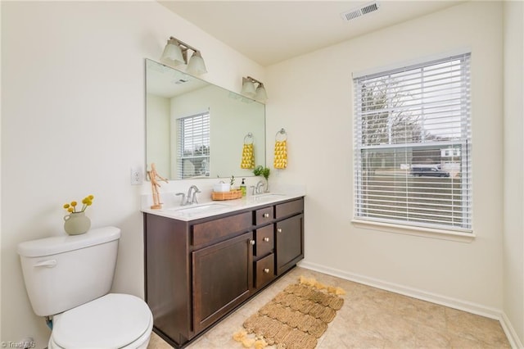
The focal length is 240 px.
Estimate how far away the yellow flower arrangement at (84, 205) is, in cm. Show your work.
Edges: (63, 208), (94, 197)
Physical span ≈ 20.1 cm
Apparent span = √((94 − 63)² + (208 − 197)²) = 33 px
Distance = focal length × physical span / apparent span = 240 × 20.1 / 33 = 146.2 cm
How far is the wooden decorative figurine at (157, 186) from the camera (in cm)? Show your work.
Edges: (153, 163), (158, 209)
Physical span ≈ 35.4 cm
Apparent span = √((158 − 153)² + (209 − 163)²) = 46 px
Distance = focal length × physical span / apparent span = 240 × 35.4 / 46 = 184.7 cm
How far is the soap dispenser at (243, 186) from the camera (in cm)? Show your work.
Edges: (243, 178), (243, 196)
Physical span ≈ 20.0 cm
Apparent span = 196 − 178 = 18 px
Distance = focal length × physical span / apparent span = 240 × 20.0 / 18 = 266.7 cm
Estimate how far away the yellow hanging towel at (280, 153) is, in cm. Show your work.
Edges: (280, 140), (280, 169)
Physical span ≈ 34.4 cm
Apparent span = 169 − 140 = 29 px
Distance = focal length × physical span / apparent span = 240 × 34.4 / 29 = 284.7 cm
